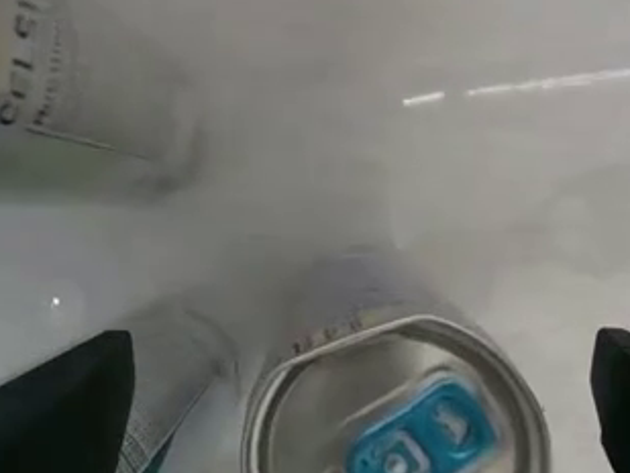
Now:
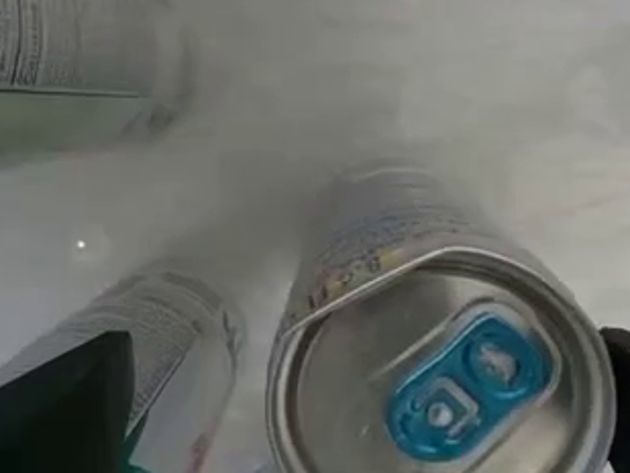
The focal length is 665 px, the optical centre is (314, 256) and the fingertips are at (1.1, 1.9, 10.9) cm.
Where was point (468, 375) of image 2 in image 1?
[424, 432]
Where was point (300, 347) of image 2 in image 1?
[280, 388]
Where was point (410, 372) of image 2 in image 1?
[373, 423]
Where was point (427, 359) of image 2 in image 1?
[389, 413]
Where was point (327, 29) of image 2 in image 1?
[331, 126]
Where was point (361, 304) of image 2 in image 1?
[339, 357]
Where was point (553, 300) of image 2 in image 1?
[505, 375]
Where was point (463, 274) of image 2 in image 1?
[430, 342]
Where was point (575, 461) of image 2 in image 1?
out of view
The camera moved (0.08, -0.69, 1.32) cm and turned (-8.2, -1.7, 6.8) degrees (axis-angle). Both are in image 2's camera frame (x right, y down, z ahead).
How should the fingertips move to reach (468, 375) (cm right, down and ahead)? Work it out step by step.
In image 1: (424, 432)
Lens distortion: small
Without the rotation = (424, 432) rotated by (8.2, 1.7, -6.8) degrees = (455, 319)
Parallax in y = 319 - 375 = -56 px
Pixels from centre = 319 - 256 = 63 px
Depth = (focal length * move down - pixels from centre * move ahead) / parallax = (665 * (-0.69) - 63 * 1.32) / (-56) = (-458.85 - 83.16) / (-56) = -542.01 / (-56) = 9.7 cm
Right of the camera = (x - centre x) * depth / focal length = (468 - 314) * 9.7 / 665 = 2.2 cm
Down from the camera = (y - centre y) * depth / focal length = (375 - 256) * 9.7 / 665 = 1.7 cm
Offset = (right, down, depth) - fingertips = (2.2, 1.7, 9.7) - (1.1, 1.9, 10.9) = (1.1, -0.2, -1.2) cm
Would closing now pinch that exact spot? yes
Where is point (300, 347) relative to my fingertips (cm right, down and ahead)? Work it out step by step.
In image 1: (280, 388)
Lens distortion: small
Without the rotation = (280, 388) rotated by (8.2, 1.7, -6.8) degrees = (310, 293)
Parallax in y = 293 - 347 = -54 px
Pixels from centre = 293 - 256 = 37 px
Depth = (focal length * move down - pixels from centre * move ahead) / parallax = (665 * (-0.69) - 37 * 1.32) / (-54) = (-458.85 - 48.84) / (-54) = -507.69 / (-54) = 9.4 cm
Right of the camera = (x - centre x) * depth / focal length = (300 - 314) * 9.4 / 665 = -0.2 cm
Down from the camera = (y - centre y) * depth / focal length = (347 - 256) * 9.4 / 665 = 1.3 cm
Offset = (right, down, depth) - fingertips = (-0.2, 1.3, 9.4) - (1.1, 1.9, 10.9) = (-1.3, -0.6, -1.5) cm
Would closing now pinch that exact spot? maybe
